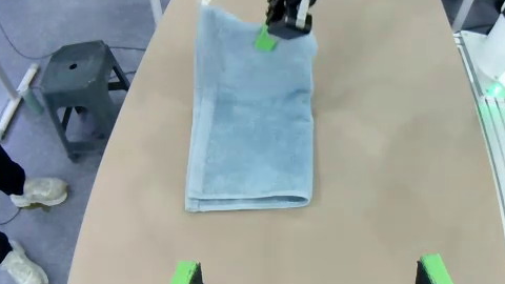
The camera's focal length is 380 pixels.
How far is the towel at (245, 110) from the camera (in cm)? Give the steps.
Physical size ≈ 18.2 cm
Edge pixels: (193, 107), (312, 116)
Size in pixels = sqrt((312 - 193)^2 + (116 - 107)^2) = 119 px
Depth = focal length * physical size / size in pixels = 380 * 18.2 / 119 = 58.1 cm
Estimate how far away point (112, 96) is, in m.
1.619
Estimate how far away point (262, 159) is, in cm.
53.1
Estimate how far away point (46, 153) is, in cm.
149.2
